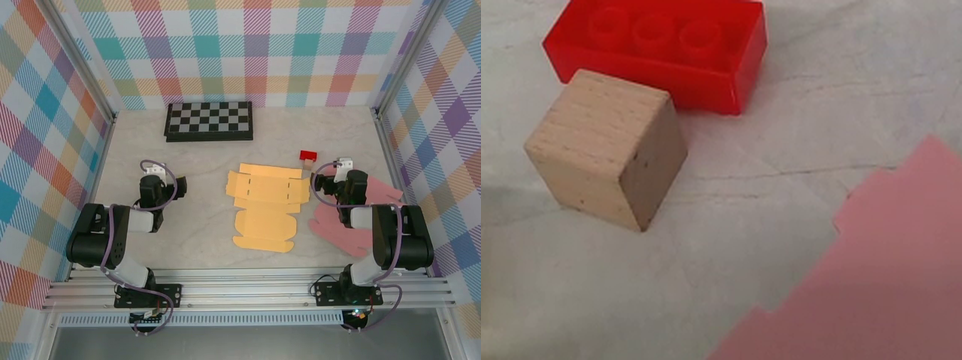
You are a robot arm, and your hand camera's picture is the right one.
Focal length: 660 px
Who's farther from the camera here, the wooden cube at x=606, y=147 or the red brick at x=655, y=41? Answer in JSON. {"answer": "red brick"}
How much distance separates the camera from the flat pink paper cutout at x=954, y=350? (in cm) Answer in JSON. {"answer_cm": 14.6}
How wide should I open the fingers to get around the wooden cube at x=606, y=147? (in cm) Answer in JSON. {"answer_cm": 4.1}
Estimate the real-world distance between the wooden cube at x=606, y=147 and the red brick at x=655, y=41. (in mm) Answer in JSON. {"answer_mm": 43}
